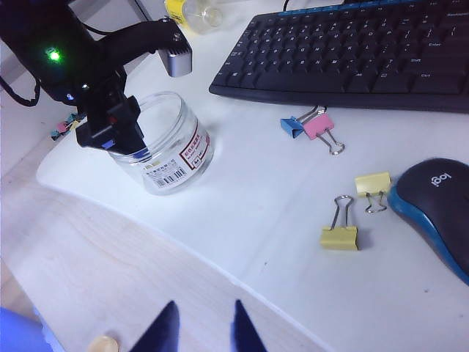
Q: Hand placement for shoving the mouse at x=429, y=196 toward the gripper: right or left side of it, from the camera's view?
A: Right.
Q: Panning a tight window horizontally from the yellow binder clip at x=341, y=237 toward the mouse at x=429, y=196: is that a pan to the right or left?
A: Right.
